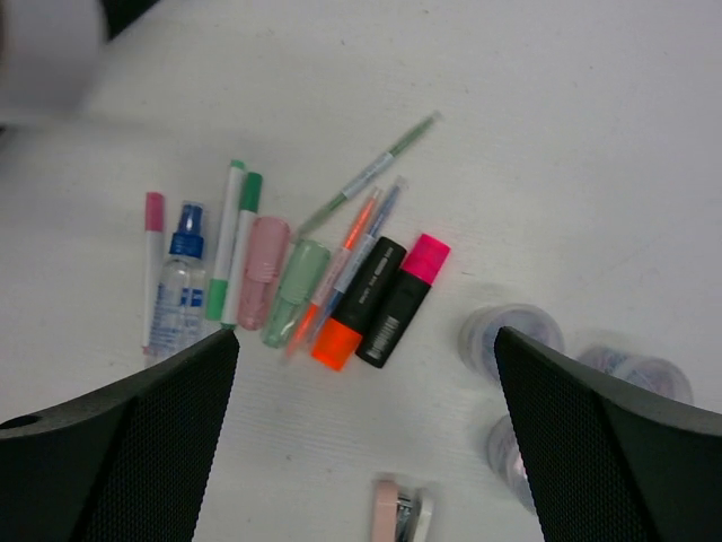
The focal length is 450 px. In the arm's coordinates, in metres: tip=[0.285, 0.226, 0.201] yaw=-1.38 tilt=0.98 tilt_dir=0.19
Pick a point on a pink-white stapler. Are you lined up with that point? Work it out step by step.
Pink-white stapler: at (405, 514)
Spot straight below the gripper: (368, 326)
Gap right in the picture: about 0.027 m
Gap up in the picture: about -0.133 m
Picture right, in the arm's axes = (cos(yaw), sin(yaw)) = (cos(-1.38), sin(-1.38)) = (0.190, -0.982)
Picture up, in the arm's axes = (-sin(yaw), cos(yaw)) = (0.982, 0.190)
Move = gap right * picture right + gap up * picture up = 0.027 * (0.190, -0.982) + (-0.133) * (0.982, 0.190) = (-0.125, -0.052) m
Target = tip + move = (0.285, 0.226) + (-0.125, -0.052) = (0.160, 0.174) m
Distance to move = sqrt((-0.125)^2 + (-0.052)^2) = 0.135 m
Lined up (within 0.02 m)? 0.135 >= 0.02, so no
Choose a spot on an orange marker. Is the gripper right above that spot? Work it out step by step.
Orange marker: at (355, 303)
Spot straight below the gripper: (368, 326)
Gap right in the picture: about -0.009 m
Gap up in the picture: about 0.017 m
Picture right, in the arm's axes = (cos(yaw), sin(yaw)) = (cos(-1.38), sin(-1.38)) = (0.190, -0.982)
Picture up, in the arm's axes = (-sin(yaw), cos(yaw)) = (0.982, 0.190)
Move = gap right * picture right + gap up * picture up = -0.009 * (0.190, -0.982) + 0.017 * (0.982, 0.190) = (0.015, 0.012) m
Target = tip + move = (0.285, 0.226) + (0.015, 0.012) = (0.300, 0.238) m
Distance to move = sqrt(0.015^2 + 0.012^2) = 0.019 m
Lined up (within 0.02 m)? 0.019 < 0.02, so yes
